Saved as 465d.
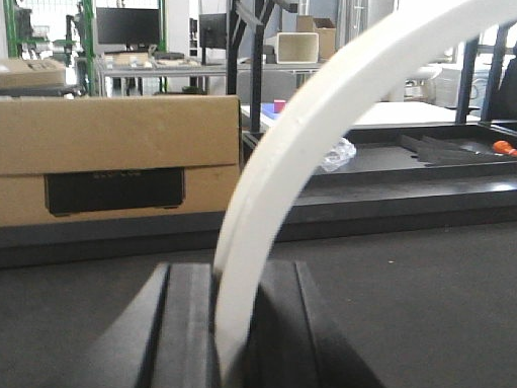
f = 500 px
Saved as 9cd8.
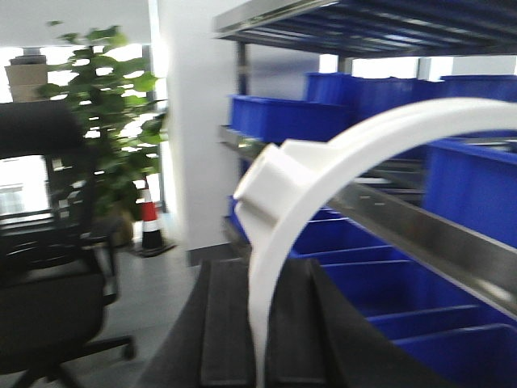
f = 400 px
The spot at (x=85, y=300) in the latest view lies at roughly 1367 millimeters from the camera.
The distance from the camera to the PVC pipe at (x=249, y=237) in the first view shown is 87 millimeters.
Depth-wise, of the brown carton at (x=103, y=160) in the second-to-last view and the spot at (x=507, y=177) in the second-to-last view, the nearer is the brown carton at (x=103, y=160) in the second-to-last view.
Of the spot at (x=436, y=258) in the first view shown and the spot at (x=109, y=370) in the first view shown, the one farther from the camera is the spot at (x=436, y=258) in the first view shown.
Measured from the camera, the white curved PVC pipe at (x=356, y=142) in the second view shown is 94 millimeters away.
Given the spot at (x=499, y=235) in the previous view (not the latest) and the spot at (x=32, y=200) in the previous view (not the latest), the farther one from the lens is the spot at (x=499, y=235) in the previous view (not the latest).
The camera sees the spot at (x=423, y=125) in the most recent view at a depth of 93 millimeters.
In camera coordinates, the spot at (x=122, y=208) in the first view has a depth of 915 millimeters.
